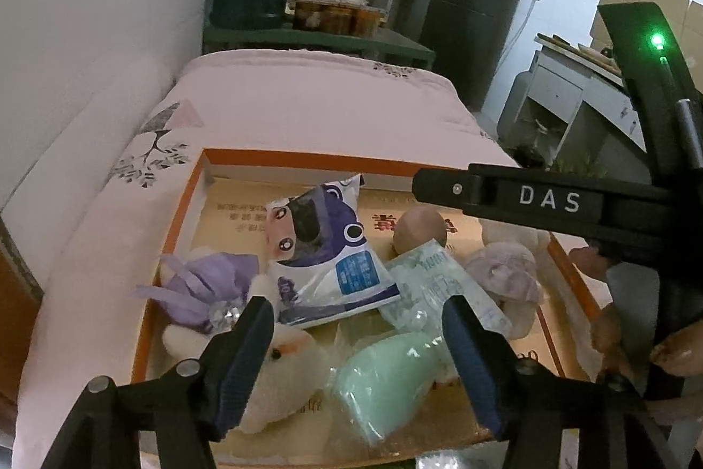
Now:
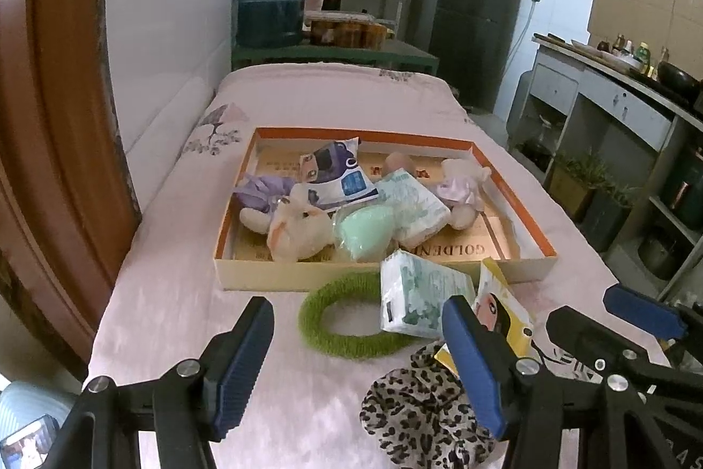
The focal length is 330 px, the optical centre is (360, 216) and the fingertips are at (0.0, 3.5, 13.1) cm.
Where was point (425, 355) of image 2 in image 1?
out of view
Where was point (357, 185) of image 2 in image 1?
[363, 276]
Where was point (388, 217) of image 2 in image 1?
[421, 358]
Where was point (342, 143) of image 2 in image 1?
[336, 188]
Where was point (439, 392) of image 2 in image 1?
out of view
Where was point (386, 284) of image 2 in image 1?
out of view
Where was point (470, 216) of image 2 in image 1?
[531, 319]
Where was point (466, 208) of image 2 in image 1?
[526, 309]
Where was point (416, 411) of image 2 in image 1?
out of view
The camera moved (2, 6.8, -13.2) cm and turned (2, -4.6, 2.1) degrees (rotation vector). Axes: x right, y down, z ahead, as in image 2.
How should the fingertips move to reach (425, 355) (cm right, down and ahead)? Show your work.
In image 1: out of view, so can't triangulate
Estimated depth ~ 19.8 cm
Right of the camera ~ 4.3 cm
Down from the camera ~ 9.0 cm
From the fingertips = (right, down, depth) - fingertips = (4.3, 9.0, 19.8) - (0.0, 3.5, 13.1) = (4.3, 5.5, 6.7) cm
Between the fingers? no
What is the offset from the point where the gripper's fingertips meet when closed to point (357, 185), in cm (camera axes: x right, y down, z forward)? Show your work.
In image 1: (363, 276)
Lens distortion: small
With the camera's turn undone = (363, 276) rotated by (-2, 4.6, -2.1) degrees = (392, 288)
Disparity in y = 288 - 185 = 103 px
Pixels from centre = 288 - 216 = 72 px
Depth = (focal length * move down - pixels from centre * move ahead) / disparity = (330 * 6.8 - 72 * (-13.2)) / 103 = (2244 - (-950.4)) / 103 = 3194.4 / 103 = 31.0 cm
Right of the camera = (x - centre x) * depth / focal length = (357 - 360) * 31.0 / 330 = -0.3 cm
Down from the camera = (y - centre y) * depth / focal length = (185 - 216) * 31.0 / 330 = -2.9 cm
From the fingertips = (right, down, depth) - fingertips = (-0.3, -2.9, 31.0) - (0.0, 3.5, 13.1) = (-0.3, -6.4, 17.9) cm
Between the fingers? no
